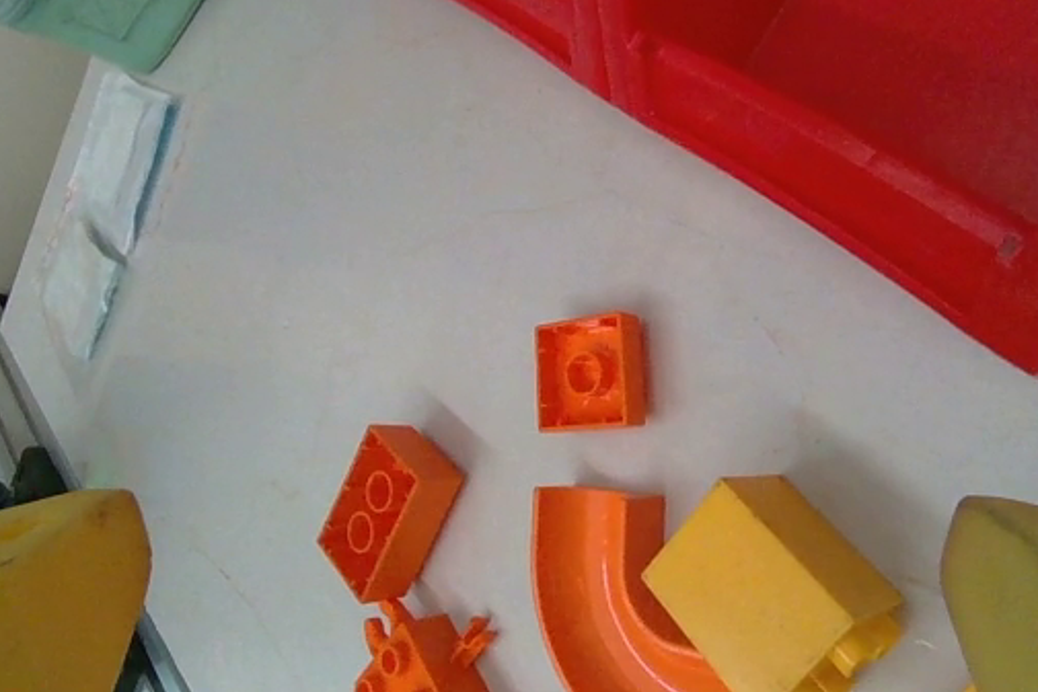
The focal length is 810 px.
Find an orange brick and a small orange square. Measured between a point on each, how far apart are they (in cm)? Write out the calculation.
Orange brick: pixel (391, 510), depth ~ 26.1 cm
Small orange square: pixel (590, 368), depth ~ 23.7 cm
Offset in the image plane ~ 8.0 cm
Depth offset = 26.1 - 23.7 = 2.4 cm
Total distance = sqrt(offset in the image plane**2 + depth offset**2) = sqrt(8.0**2 + 2.4**2) = 8.4 cm
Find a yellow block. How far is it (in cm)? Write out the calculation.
Location: (775, 596)
Edges: (707, 662), (838, 531)
Apparent size = sqrt((838 - 707)**2 + (662 - 531)**2) = 185 px
Actual size ~ 4.0 cm
Depth = focal length * actual size / apparent size = 810 * 4.0 / 185 = 17.5 cm
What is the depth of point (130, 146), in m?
0.50
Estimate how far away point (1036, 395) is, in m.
0.17
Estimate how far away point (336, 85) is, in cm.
36.9
